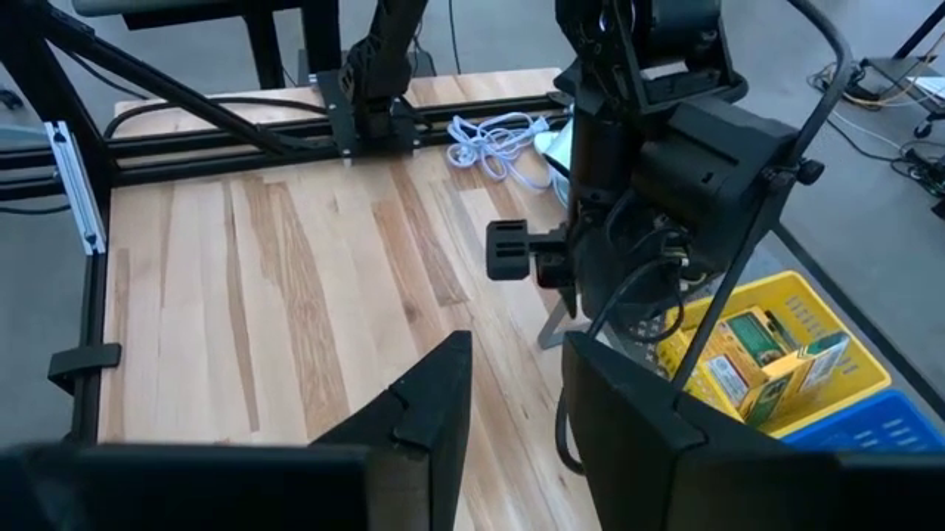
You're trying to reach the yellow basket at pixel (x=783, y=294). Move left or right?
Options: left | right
right
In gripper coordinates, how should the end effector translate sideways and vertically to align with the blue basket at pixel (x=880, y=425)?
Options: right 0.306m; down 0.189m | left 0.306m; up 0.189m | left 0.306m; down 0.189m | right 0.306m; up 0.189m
right 0.306m; down 0.189m
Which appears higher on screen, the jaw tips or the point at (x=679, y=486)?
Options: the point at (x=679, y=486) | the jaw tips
the jaw tips
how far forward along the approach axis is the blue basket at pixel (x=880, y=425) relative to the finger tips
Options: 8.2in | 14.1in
8.2in
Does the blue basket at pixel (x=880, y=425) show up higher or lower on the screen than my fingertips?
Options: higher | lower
lower
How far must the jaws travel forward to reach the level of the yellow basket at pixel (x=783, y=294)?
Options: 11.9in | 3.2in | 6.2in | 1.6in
11.9in
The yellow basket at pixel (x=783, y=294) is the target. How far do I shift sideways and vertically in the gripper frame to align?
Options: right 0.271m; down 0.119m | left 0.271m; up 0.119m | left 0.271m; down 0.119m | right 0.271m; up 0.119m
right 0.271m; down 0.119m
